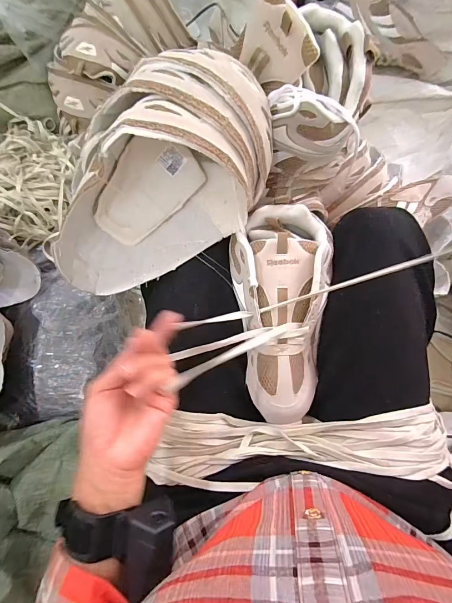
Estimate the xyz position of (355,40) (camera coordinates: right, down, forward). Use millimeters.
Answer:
(130, -264, 333)

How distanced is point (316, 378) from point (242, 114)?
0.953ft

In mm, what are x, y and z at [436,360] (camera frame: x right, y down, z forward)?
(458, 127, 716)

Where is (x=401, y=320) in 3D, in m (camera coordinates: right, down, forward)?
(0.197, 0.021, 0.371)

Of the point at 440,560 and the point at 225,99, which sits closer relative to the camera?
the point at 440,560

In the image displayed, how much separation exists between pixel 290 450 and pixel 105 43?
814 mm

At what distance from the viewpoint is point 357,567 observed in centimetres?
17.3

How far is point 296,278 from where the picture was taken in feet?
1.16

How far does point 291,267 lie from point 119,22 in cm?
71.7

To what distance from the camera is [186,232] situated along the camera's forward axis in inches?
15.18

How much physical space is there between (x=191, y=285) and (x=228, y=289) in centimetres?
4.4

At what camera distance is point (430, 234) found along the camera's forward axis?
607 millimetres

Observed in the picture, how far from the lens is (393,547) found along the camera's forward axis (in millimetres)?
191

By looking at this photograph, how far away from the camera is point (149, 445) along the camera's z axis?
27.2 cm

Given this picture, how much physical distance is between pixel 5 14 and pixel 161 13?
1.048 ft

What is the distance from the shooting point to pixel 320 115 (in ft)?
1.11

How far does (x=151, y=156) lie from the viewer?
347 mm

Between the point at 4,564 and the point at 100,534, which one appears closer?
the point at 100,534

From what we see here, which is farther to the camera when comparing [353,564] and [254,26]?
[254,26]

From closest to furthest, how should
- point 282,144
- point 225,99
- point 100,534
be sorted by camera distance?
point 100,534, point 225,99, point 282,144

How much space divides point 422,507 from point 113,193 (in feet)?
1.47

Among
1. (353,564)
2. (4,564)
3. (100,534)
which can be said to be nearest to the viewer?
(353,564)

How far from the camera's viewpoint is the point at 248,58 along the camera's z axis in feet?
1.14
